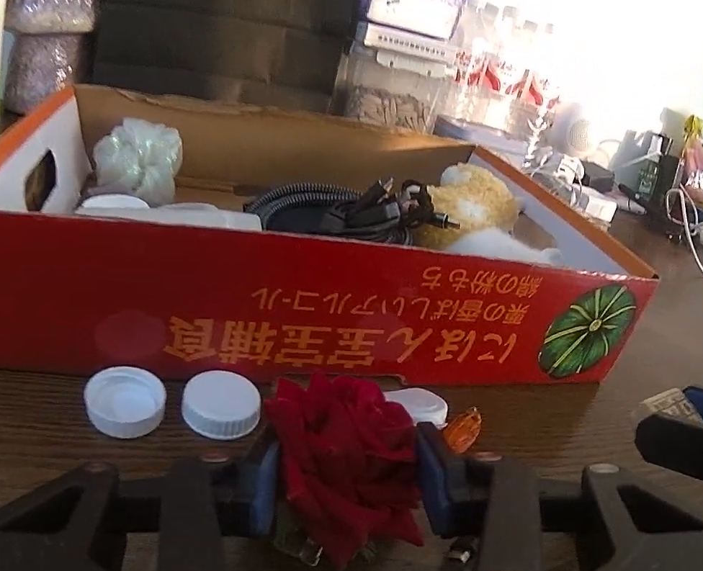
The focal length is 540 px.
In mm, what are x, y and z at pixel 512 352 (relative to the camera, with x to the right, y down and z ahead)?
(76, 31, 246)

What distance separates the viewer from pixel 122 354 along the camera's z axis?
0.19 meters

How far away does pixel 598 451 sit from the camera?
0.23m

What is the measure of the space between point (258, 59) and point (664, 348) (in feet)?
1.52

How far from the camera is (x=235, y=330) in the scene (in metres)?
0.20

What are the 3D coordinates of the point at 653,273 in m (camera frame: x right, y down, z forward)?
(0.161, -0.007, 0.256)

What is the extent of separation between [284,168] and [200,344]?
0.762 feet

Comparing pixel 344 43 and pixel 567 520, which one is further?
pixel 344 43

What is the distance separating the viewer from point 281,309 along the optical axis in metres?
0.20

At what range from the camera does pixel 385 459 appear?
0.426 feet

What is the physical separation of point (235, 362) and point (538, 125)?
0.62 meters

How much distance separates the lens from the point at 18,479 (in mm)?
144

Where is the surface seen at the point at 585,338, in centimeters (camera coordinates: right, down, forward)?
(12.0, 2.6, 25.6)

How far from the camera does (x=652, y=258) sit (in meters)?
0.56

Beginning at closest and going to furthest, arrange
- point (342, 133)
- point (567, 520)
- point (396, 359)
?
1. point (567, 520)
2. point (396, 359)
3. point (342, 133)

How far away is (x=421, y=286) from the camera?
209 mm

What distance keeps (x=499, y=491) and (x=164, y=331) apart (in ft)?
0.46

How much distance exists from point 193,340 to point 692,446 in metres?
0.18

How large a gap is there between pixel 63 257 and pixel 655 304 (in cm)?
45.3

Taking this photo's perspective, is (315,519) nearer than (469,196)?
Yes

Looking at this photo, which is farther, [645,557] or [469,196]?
[469,196]

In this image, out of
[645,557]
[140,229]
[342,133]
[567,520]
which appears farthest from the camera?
[342,133]

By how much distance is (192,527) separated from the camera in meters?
0.07
